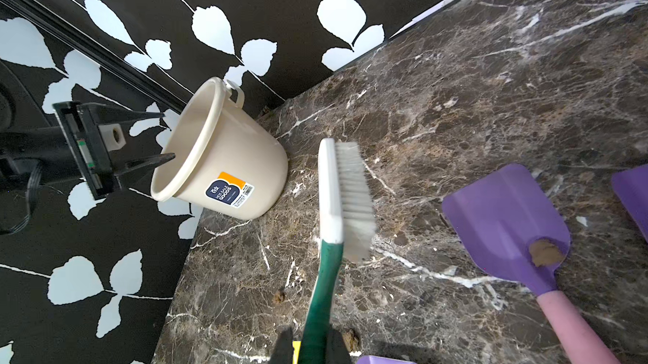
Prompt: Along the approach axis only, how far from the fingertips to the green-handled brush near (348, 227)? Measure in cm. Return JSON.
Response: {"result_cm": 4.4}

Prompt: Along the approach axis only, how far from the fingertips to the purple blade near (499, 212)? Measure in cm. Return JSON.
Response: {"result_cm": 13.2}

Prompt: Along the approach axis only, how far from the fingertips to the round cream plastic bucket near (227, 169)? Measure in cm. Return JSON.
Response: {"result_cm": 29.7}

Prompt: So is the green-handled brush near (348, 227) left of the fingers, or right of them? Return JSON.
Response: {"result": "right"}

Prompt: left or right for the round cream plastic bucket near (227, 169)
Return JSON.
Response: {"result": "left"}

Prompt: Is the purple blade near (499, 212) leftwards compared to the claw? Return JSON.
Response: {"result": false}

